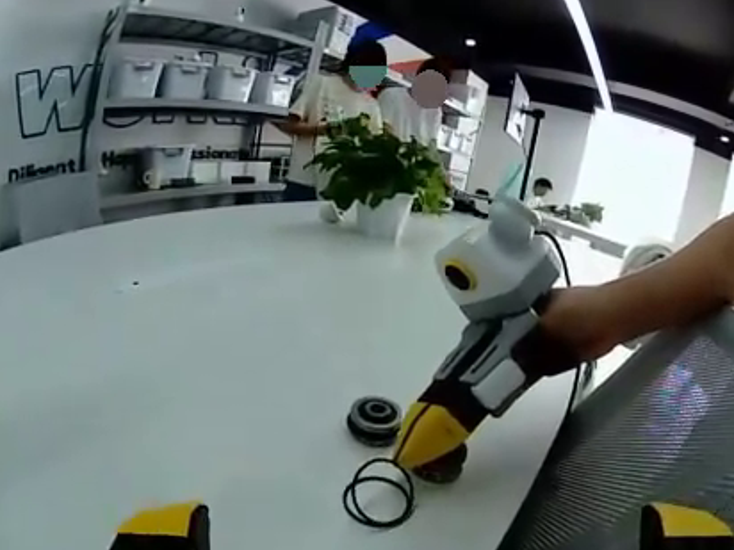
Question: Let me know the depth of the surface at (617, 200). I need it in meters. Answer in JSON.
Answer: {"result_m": 4.595}

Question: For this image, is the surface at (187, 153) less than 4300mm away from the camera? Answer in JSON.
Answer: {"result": true}

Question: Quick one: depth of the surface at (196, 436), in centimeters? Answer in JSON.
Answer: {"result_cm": 25.3}

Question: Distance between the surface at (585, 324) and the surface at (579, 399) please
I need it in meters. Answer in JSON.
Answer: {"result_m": 0.189}

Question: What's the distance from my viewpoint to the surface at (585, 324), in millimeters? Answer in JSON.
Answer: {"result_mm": 244}

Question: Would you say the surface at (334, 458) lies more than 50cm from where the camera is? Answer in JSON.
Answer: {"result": false}

